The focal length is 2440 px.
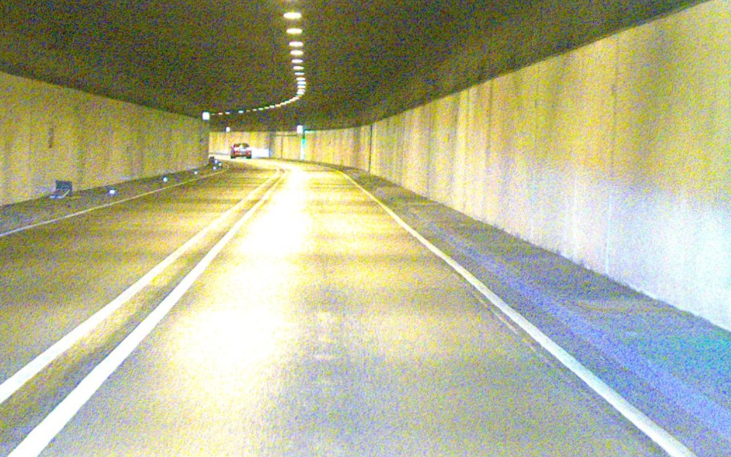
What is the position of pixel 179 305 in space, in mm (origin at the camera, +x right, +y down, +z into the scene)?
(-1779, 729, 23283)

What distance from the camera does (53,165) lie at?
182 ft

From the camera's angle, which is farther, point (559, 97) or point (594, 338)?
point (559, 97)

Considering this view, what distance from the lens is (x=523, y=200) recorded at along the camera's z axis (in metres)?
40.6

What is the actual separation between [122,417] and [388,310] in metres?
10.0

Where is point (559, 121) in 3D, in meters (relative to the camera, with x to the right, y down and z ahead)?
(2.78, -1.53, 34.98)

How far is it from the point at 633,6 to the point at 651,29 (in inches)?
69.0

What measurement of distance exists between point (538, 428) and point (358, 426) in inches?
44.8

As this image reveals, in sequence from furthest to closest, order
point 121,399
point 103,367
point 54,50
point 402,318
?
point 54,50, point 402,318, point 103,367, point 121,399

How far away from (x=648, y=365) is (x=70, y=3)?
137 ft

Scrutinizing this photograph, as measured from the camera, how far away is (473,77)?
57221 mm

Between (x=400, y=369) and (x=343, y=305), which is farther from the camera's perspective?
(x=343, y=305)

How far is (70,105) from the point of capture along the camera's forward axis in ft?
191

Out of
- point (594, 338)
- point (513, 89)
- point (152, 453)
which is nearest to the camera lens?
point (152, 453)

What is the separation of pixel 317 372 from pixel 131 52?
58072 mm

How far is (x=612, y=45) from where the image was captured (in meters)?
28.5

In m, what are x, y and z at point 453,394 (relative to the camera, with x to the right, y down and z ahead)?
(0.56, 1.05, 15.52)

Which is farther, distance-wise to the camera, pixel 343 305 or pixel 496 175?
pixel 496 175

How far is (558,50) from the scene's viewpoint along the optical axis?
3550cm

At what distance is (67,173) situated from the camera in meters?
58.4

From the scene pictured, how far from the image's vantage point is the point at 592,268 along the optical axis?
29.3m

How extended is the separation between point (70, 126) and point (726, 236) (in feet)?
132

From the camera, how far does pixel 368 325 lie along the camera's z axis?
2152cm
